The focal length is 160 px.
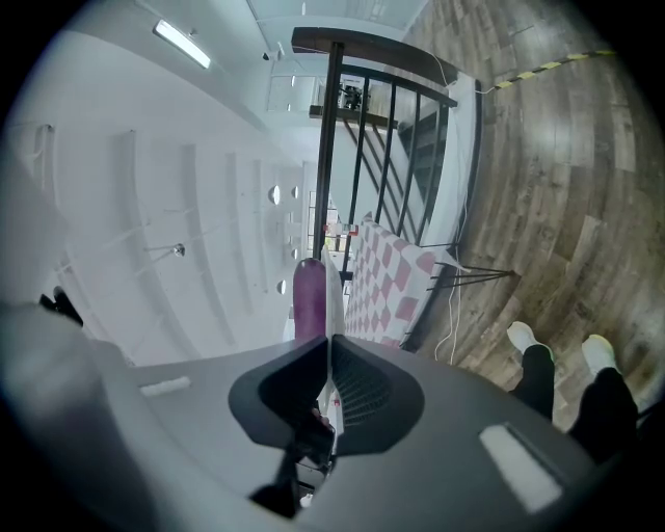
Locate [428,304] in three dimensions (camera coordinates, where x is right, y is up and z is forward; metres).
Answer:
(0.898, -0.396, 1.321)

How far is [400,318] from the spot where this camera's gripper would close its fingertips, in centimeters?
45.7

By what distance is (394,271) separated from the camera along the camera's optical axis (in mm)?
514

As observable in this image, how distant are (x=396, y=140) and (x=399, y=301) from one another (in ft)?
8.708

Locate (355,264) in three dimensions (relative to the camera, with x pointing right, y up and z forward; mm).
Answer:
(159, -11, 1083)

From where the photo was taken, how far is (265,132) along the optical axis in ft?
8.185

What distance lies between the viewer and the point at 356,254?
106.3cm

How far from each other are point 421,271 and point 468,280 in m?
0.915

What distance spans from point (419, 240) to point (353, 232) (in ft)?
2.143

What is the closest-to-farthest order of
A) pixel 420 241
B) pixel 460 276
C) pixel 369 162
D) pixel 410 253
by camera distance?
pixel 410 253 < pixel 460 276 < pixel 420 241 < pixel 369 162

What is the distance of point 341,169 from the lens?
2.264 meters

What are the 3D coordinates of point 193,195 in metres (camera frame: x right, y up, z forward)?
(-2.797, 1.348, 2.408)

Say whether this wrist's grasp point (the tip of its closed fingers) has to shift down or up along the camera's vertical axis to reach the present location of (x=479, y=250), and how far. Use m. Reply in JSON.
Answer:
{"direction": "up", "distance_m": 0.134}

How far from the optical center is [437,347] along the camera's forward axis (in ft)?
3.713

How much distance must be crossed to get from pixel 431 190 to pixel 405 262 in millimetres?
949

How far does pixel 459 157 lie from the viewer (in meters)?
0.838

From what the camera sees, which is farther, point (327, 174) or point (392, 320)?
point (327, 174)

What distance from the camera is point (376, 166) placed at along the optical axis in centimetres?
216.9

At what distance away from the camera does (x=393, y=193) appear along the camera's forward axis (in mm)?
2350

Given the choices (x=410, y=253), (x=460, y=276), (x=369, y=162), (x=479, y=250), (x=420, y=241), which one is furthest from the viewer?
(x=369, y=162)

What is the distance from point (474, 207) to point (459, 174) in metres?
0.264

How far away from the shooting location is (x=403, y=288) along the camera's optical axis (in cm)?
44.6

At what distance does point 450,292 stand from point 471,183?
2.784ft

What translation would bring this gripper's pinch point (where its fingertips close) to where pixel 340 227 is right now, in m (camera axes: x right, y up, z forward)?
(0.049, 0.261, 0.792)

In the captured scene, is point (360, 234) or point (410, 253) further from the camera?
point (360, 234)

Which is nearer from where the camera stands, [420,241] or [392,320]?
[392,320]
